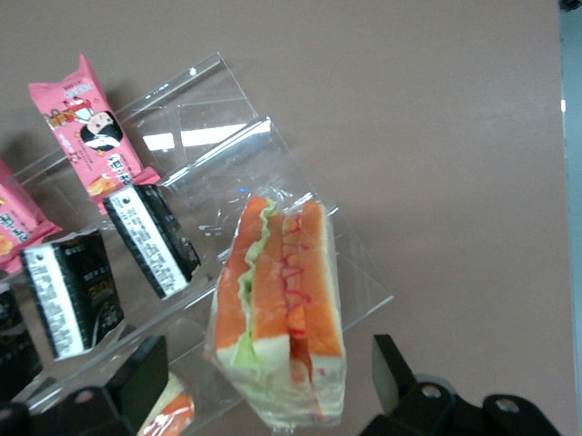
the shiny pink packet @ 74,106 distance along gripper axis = 143 mm.
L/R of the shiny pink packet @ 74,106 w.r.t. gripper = Left.
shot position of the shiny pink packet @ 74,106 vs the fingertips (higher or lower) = Higher.
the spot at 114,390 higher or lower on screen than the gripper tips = Lower.
